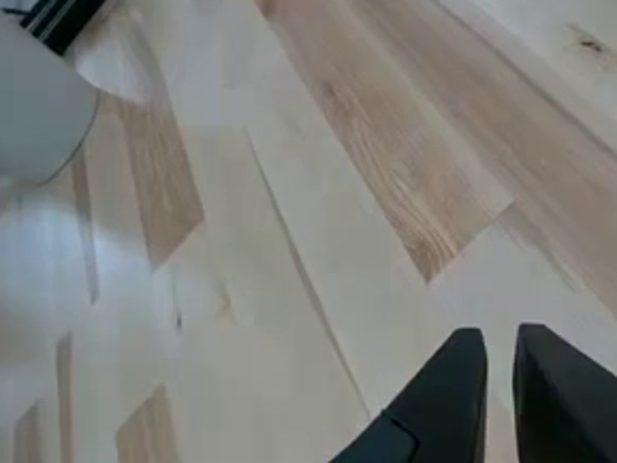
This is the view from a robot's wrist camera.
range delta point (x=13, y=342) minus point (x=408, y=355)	25.4 cm
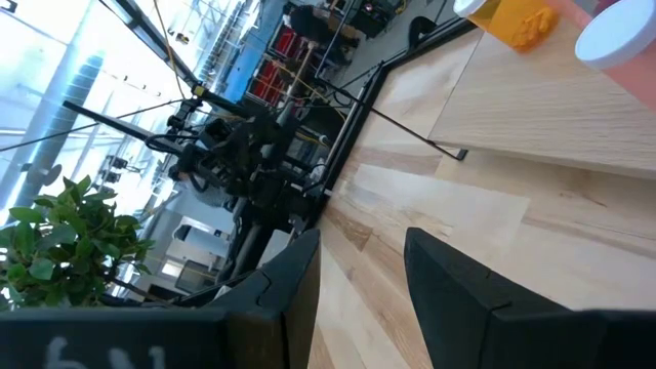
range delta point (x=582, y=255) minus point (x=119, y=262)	-40.4 cm
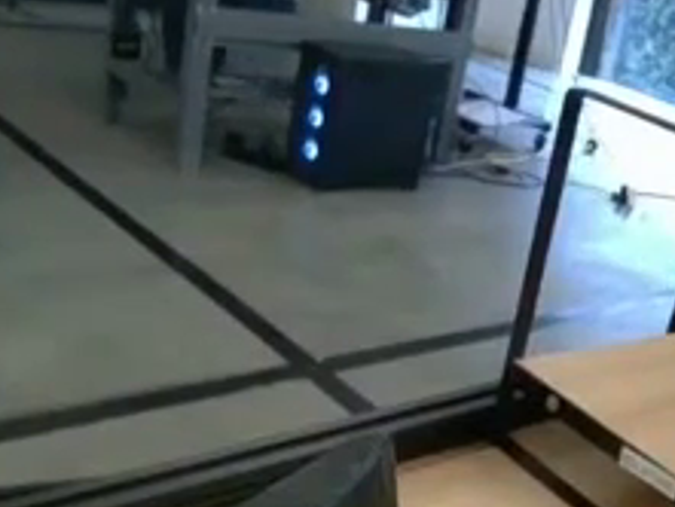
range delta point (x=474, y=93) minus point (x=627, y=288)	142.8 cm
